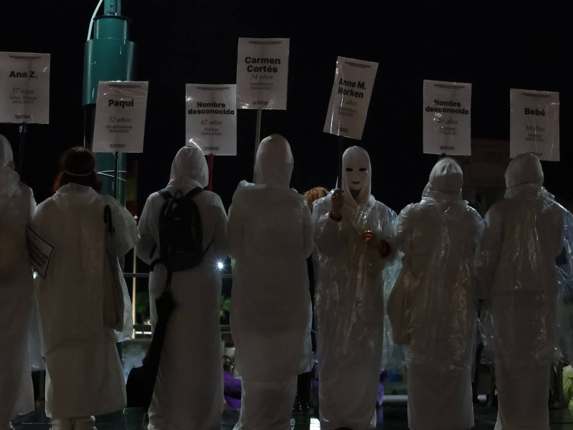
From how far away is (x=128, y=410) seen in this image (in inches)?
226

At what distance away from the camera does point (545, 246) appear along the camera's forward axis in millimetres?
4757

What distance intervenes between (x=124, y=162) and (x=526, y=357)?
143 inches

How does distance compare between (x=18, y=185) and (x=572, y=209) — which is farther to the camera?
(x=572, y=209)

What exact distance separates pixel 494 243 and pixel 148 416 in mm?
2235

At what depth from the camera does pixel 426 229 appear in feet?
15.5

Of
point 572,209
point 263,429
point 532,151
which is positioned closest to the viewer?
point 263,429

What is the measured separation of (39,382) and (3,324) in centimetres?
154

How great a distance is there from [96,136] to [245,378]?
1.91 metres

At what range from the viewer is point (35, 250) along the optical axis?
463cm

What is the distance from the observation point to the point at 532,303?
4.70 metres

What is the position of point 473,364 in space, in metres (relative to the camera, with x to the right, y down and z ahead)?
(1.08, 0.87, 4.81)

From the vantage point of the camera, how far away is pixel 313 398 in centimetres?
588

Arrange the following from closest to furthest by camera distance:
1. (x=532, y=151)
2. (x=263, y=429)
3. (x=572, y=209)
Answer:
1. (x=263, y=429)
2. (x=532, y=151)
3. (x=572, y=209)

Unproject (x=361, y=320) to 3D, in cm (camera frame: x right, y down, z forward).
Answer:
(43, 60, 475)

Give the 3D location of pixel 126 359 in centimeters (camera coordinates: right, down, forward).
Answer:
(-161, 145, 839)

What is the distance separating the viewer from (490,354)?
16.1 feet

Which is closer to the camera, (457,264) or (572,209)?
(457,264)

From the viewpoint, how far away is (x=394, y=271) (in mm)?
5042

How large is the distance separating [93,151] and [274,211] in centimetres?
140

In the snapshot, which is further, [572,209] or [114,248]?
[572,209]

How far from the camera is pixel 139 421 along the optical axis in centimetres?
535

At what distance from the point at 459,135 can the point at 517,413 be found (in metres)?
1.78
